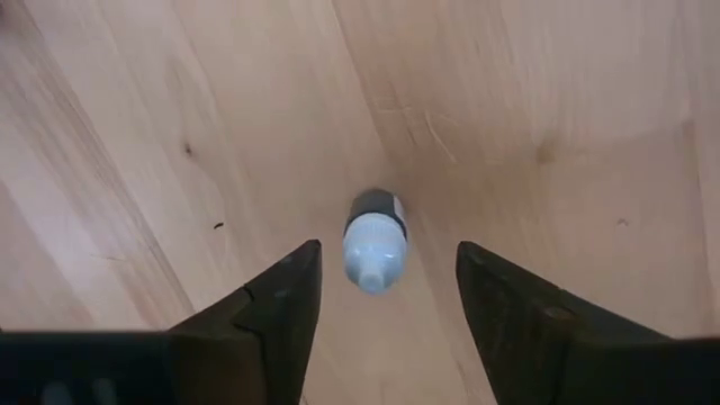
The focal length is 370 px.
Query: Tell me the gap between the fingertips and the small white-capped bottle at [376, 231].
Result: 19 millimeters away.
